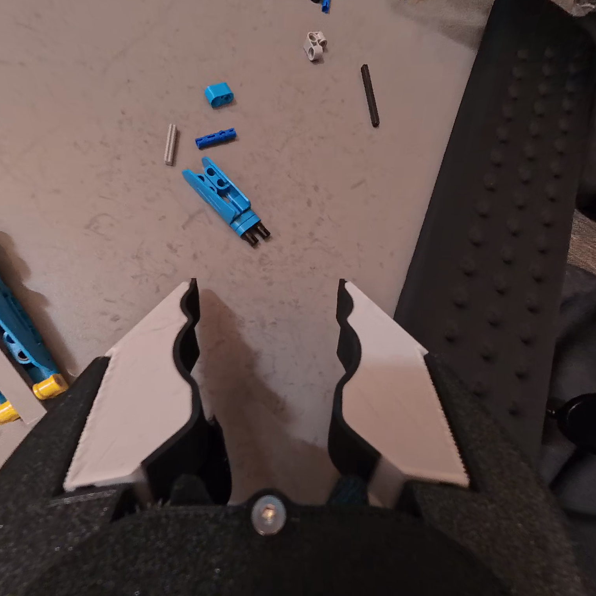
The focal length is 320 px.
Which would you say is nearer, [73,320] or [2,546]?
[2,546]

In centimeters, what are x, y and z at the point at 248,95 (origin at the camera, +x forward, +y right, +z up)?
(19.9, -3.2, 12.4)

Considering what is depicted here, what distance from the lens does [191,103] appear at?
18.4 centimetres

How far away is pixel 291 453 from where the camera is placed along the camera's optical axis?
15.5 centimetres

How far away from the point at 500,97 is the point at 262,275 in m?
0.222

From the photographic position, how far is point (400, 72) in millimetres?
246

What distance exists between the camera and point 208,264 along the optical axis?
16.5cm

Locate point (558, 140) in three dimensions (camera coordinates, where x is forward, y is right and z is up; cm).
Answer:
(25.0, 18.6, 11.2)

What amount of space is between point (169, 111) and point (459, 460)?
0.684ft

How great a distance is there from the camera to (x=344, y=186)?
20.6 cm

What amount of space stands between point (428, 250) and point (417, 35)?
185 millimetres

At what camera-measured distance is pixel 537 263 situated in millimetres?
213

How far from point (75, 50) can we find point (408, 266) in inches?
8.93

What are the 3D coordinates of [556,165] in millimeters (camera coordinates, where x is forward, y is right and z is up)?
(242, 179, 92)

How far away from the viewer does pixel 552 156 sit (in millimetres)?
245

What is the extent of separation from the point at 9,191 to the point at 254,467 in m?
0.176

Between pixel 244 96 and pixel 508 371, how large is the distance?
8.81 inches

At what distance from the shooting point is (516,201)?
0.726 feet

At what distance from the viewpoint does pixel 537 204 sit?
0.744 ft
